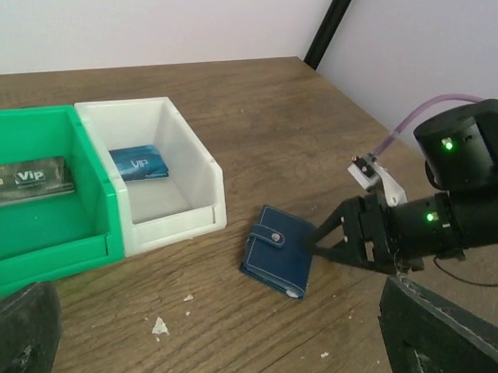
After giving the photo a quarter turn to the right, is the gripper above or below the blue VIP card at [139, 163]?
[a] below
[b] above
Answer: a
Suppose a pointer is wrongly resting on the blue VIP card at [139, 163] instead of the dark VIP card at [29, 180]. To fix it, should it slide left or right in the picture?
[a] left
[b] right
Answer: a
